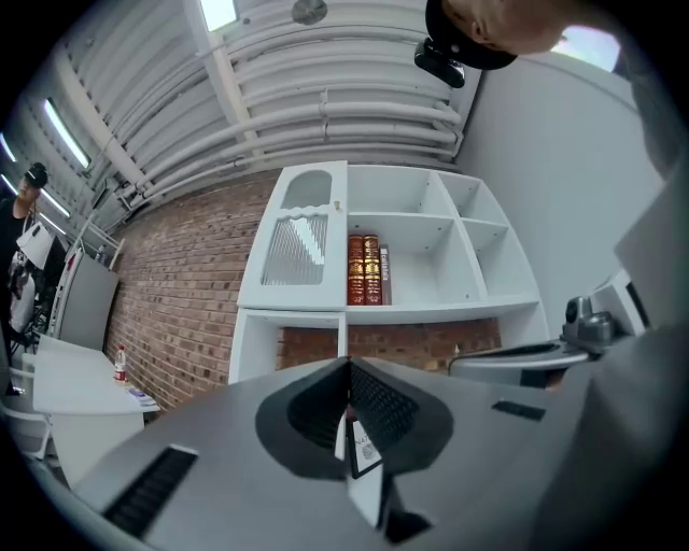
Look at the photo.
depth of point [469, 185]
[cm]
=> 63.5
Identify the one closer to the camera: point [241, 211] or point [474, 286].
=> point [474, 286]
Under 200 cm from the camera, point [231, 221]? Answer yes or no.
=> yes
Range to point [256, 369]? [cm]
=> 40.8
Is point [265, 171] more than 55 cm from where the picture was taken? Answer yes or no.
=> yes
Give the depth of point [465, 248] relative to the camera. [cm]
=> 44.8
